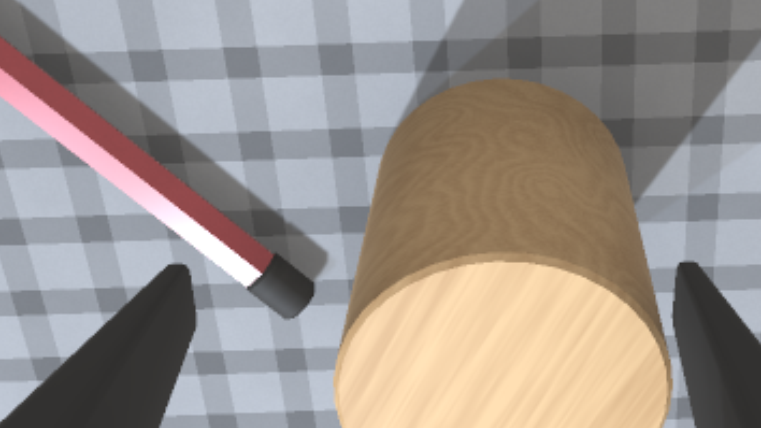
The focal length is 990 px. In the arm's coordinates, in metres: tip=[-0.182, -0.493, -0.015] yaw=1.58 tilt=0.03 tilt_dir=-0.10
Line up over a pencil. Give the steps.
Pencil: pixel (65, 117)
Going straight down, the gripper lands at: (451, 125)
Offset right in the image ≈ -0.080 m
Offset up in the image ≈ 0.007 m
Image right, in the arm's axes = (cos(yaw), sin(yaw)) = (cos(1.58), sin(1.58)) = (-0.009, 1.000)
Image up, in the arm's axes = (-sin(yaw), cos(yaw)) = (-1.000, -0.009)
Move = offset right · image right + offset up · image up = -0.080 · (-0.009, 1.000) + 0.007 · (-1.000, -0.009) = (-0.006, -0.080) m
Target = tip + move = (-0.182, -0.493) + (-0.006, -0.080) = (-0.188, -0.573) m
Distance to move = √((-0.006)² + (-0.080)²) = 0.080 m
Lined up before moving (within 0.02 m)? 0.080 ≥ 0.02, so no
